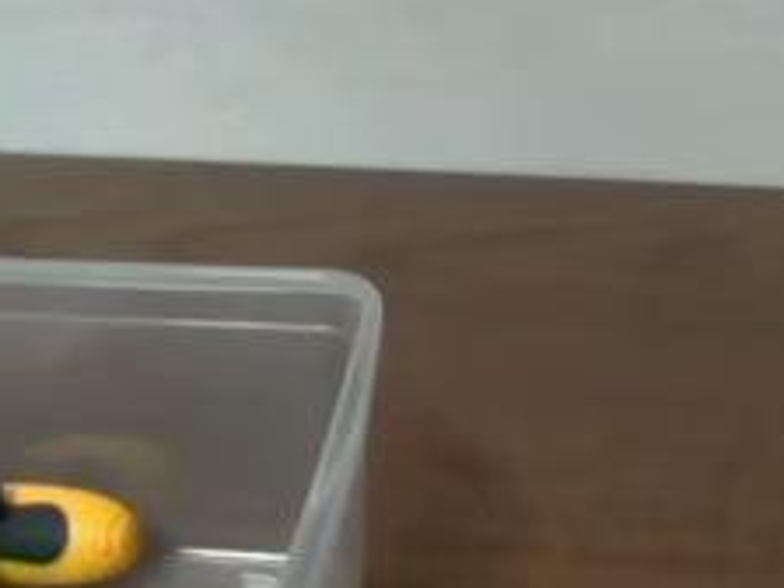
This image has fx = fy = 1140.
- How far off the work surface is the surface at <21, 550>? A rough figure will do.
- Around 24 mm.
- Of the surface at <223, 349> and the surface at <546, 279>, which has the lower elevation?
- The surface at <546, 279>.
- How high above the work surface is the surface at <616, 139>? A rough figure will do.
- Around 27 mm.
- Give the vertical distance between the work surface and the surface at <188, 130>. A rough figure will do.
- Around 20 mm.
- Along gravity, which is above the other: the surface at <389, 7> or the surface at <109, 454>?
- The surface at <389, 7>.
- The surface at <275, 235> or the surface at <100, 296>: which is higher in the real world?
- The surface at <100, 296>.
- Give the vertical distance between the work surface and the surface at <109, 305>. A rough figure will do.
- Around 90 mm.
